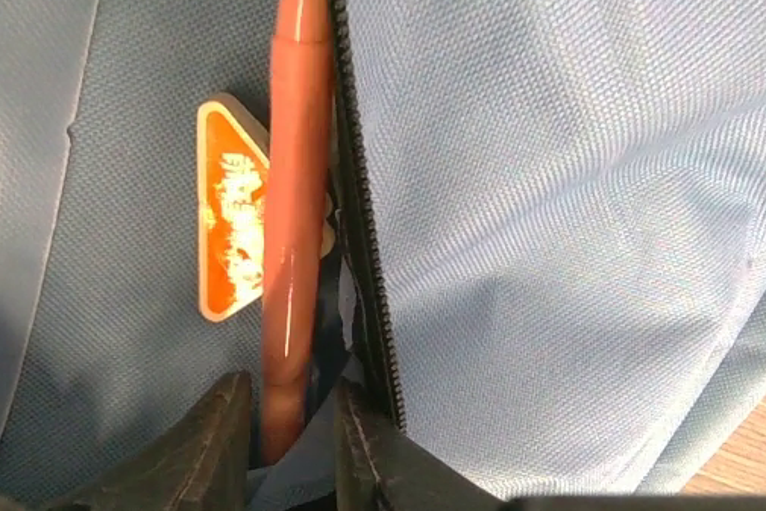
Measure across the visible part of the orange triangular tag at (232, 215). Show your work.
Real size ≈ 4.7 cm
Opposite edges: (232, 96), (232, 316)
Apparent size = 316 − 96 = 220 px
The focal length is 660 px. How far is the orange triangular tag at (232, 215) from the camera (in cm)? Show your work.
Depth = focal length × real size ÷ apparent size = 660 × 4.7 ÷ 220 = 14.1 cm
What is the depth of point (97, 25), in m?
0.11
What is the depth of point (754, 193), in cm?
14.9
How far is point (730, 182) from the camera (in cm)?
14.6
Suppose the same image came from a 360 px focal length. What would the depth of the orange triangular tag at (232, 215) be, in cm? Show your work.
Depth = focal length × real size ÷ apparent size = 360 × 4.7 ÷ 220 = 7.7 cm
